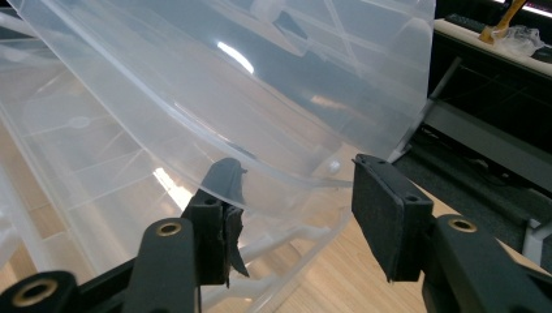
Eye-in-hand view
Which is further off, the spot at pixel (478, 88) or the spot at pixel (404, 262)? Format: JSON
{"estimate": "spot at pixel (478, 88)"}
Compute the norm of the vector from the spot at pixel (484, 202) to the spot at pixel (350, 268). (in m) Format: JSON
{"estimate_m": 1.60}
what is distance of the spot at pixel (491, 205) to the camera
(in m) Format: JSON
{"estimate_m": 1.50}
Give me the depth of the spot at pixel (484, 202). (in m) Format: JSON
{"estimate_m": 1.50}
